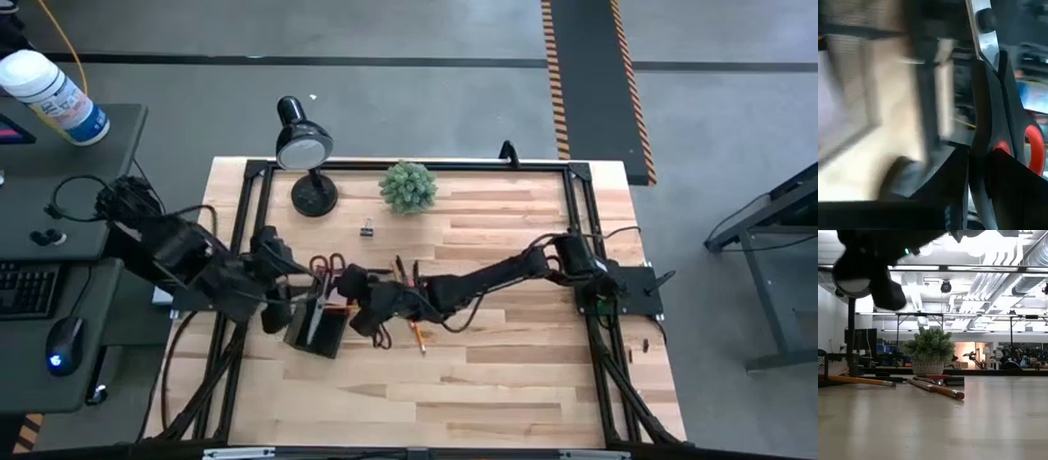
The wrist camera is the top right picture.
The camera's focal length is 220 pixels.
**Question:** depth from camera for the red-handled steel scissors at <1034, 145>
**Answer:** Around 12.4 cm.

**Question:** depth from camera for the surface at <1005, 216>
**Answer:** Around 7.2 cm.

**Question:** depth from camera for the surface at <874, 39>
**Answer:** Around 29.7 cm.

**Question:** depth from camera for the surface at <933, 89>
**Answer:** Around 48.6 cm.

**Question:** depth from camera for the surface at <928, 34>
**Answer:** Around 36.1 cm.

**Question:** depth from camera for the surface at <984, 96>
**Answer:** Around 10.1 cm.

